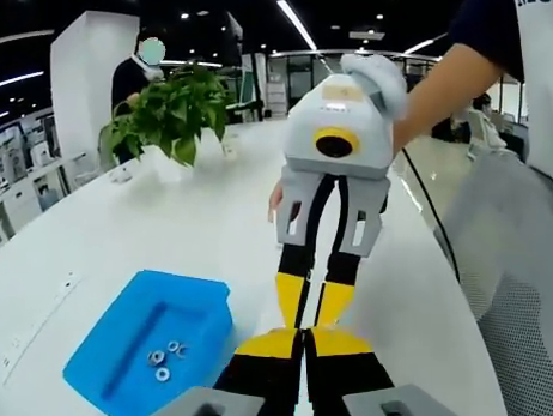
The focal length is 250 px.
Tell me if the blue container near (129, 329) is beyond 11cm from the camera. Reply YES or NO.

YES

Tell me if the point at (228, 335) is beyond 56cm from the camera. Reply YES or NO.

NO

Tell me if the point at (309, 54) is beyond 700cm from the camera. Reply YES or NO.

NO

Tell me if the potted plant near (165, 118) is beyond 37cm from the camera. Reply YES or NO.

YES

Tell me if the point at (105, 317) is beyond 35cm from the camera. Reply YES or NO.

NO

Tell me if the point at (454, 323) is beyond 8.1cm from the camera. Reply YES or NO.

YES

